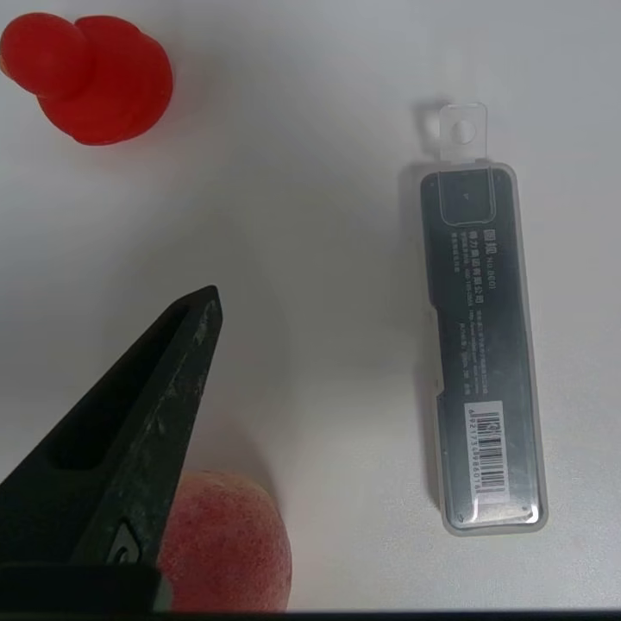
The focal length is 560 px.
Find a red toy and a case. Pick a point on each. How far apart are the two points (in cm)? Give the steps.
Red toy: at (85, 78), depth ≈ 19.1 cm
Case: at (482, 346), depth ≈ 19.6 cm
Gap across the image ≈ 16.6 cm
Depth gap = 19.6 − 19.1 = 0.5 cm
Distance = √(gap across the image² + depth gap²) = √(16.6² + 0.5²) = 16.6 cm
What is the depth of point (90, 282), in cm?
21.9
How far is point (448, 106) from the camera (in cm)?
21.6
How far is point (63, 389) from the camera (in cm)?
21.7
